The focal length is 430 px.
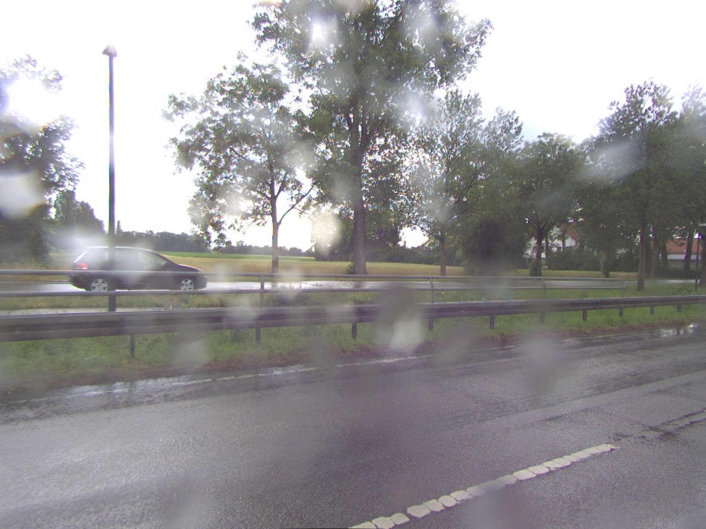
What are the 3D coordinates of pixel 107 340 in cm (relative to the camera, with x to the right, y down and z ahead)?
(-407, 120, 702)

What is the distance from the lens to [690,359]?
7663mm

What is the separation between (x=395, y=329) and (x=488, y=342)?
192 cm

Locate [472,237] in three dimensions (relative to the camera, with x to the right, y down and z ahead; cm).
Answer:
(996, -215, 3694)

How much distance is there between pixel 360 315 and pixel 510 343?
3426mm

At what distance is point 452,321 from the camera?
10876mm

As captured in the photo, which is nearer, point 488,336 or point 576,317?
point 488,336

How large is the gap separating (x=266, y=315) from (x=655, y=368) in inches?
237

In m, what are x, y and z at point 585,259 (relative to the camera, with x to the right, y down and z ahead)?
(40.45, -0.80, 77.76)

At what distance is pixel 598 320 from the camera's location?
39.3ft

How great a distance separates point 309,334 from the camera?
26.2 feet

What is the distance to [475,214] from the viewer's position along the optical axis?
119 ft

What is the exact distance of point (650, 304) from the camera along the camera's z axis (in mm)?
17256

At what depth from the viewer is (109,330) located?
5885 mm

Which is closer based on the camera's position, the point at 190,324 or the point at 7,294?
the point at 7,294

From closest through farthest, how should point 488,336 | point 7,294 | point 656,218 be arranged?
point 7,294 < point 488,336 < point 656,218

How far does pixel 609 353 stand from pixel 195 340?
288 inches

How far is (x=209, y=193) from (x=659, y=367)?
19470mm

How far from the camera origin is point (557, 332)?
10.3 metres

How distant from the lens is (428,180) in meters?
31.0

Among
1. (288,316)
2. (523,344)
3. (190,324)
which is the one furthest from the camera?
(523,344)

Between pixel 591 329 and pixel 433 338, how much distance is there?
5049 millimetres

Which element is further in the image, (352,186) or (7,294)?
(352,186)
